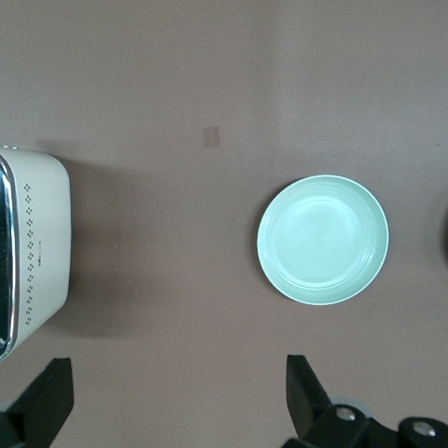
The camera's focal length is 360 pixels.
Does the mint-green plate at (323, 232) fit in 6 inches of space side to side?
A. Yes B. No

B

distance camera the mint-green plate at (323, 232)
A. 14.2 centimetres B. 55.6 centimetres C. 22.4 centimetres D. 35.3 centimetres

B

